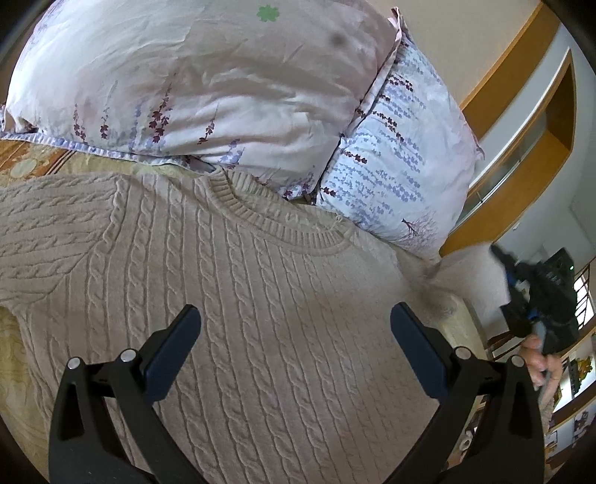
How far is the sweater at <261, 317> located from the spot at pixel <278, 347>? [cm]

2.9 cm

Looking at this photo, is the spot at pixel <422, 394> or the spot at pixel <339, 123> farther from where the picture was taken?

The spot at pixel <339, 123>

